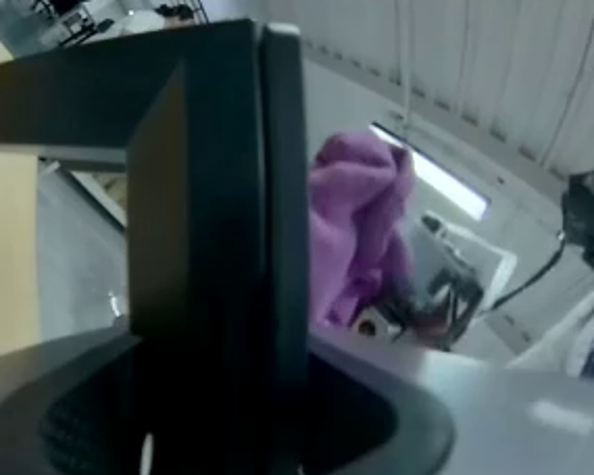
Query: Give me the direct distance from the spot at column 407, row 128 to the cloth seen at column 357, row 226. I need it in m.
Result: 2.69 m
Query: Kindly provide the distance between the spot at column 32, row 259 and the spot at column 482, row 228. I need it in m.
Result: 3.15 m
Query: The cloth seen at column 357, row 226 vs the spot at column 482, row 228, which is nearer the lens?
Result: the cloth seen at column 357, row 226
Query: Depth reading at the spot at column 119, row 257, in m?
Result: 2.66 m
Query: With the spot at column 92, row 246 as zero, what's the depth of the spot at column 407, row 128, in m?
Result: 0.35 m
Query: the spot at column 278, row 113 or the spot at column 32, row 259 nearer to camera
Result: the spot at column 278, row 113
